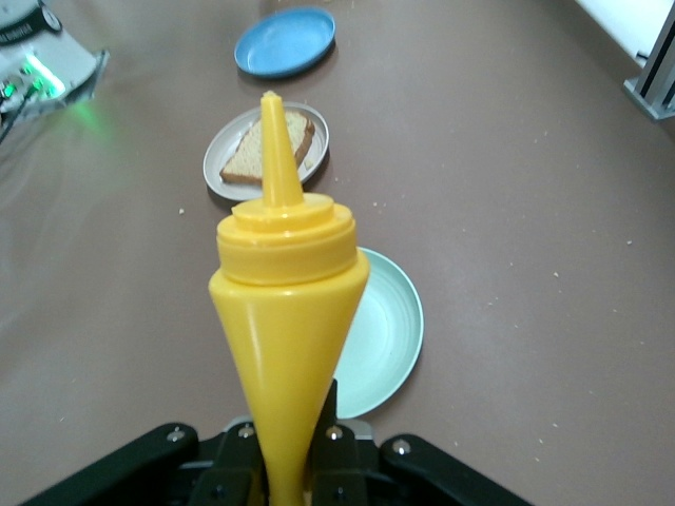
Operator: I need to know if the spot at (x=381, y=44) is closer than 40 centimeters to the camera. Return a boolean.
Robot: False
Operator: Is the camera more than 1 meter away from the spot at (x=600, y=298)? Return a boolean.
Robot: False
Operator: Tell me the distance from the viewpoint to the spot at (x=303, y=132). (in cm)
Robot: About 61.7 centimeters
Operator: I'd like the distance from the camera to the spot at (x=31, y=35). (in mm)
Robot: About 799 millimeters
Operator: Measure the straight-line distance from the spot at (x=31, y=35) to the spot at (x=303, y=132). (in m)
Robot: About 0.633 meters
